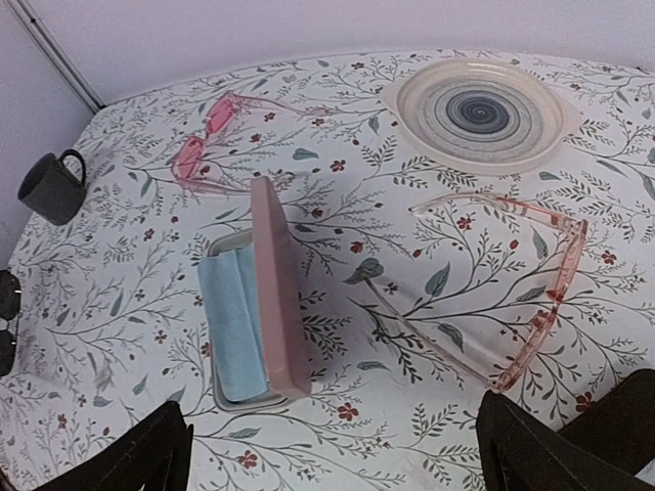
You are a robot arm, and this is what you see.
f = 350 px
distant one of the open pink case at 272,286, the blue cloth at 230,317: The blue cloth.
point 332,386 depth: 247 millimeters.
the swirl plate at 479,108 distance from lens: 339 millimeters.
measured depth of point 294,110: 422 millimeters.
